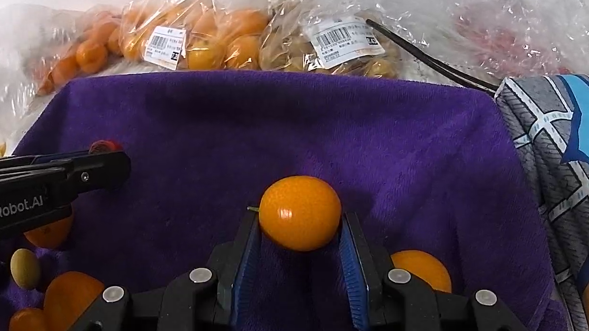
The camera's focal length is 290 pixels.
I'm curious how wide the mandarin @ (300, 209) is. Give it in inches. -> 1.3
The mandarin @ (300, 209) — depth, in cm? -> 10.9
